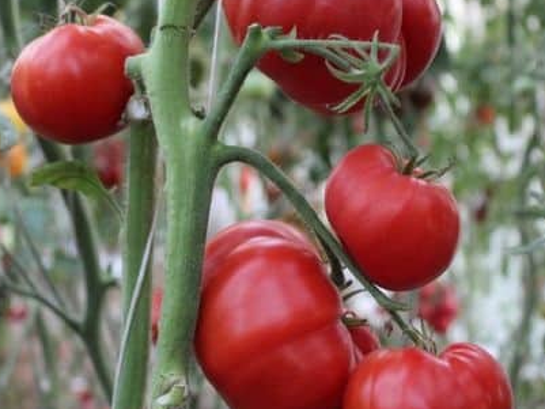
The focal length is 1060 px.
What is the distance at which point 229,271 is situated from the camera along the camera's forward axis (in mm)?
467

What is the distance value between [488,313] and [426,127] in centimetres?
145

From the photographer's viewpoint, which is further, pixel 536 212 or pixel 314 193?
pixel 314 193

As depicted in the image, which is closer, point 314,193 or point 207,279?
point 207,279

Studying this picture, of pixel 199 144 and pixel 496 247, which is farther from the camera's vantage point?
pixel 496 247

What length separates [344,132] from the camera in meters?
1.61

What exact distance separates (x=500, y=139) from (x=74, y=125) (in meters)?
2.17

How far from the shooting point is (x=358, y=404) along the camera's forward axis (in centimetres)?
45

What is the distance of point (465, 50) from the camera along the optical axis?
2.11 metres

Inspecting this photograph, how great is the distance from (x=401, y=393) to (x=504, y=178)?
5.87 feet

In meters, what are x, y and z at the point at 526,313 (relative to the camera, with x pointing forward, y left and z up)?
(1.39, -0.33, -0.14)

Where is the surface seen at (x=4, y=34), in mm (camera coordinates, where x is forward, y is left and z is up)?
(782, 196, 124)

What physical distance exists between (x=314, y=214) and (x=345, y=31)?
79 millimetres

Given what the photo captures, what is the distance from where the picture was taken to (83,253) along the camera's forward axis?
79 centimetres

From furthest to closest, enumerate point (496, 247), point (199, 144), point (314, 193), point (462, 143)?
point (496, 247) > point (462, 143) > point (314, 193) > point (199, 144)

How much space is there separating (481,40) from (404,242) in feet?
6.36

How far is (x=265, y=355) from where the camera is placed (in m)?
0.45

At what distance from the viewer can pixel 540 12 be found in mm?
1466

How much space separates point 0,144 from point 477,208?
1.53 m

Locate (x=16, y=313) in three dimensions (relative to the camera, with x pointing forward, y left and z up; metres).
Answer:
(2.16, 0.51, -0.22)

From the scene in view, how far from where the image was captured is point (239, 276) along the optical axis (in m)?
0.46

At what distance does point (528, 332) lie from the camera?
1.44m

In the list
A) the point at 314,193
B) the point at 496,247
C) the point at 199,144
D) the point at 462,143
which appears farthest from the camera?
the point at 496,247
